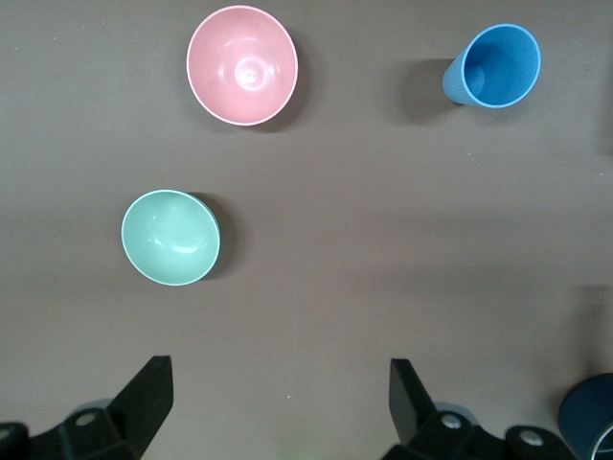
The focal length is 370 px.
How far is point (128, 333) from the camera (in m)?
0.595
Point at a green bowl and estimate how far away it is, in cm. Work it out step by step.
Pixel: (170, 239)
Edge pixels: (122, 237), (219, 237)
Apparent size = 219 - 122 = 97 px
Physical size ≈ 13.0 cm
Distance from the camera = focal length * physical size / apparent size = 370 * 13.0 / 97 = 49.6 cm
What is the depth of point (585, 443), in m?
0.527
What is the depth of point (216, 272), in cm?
56.6
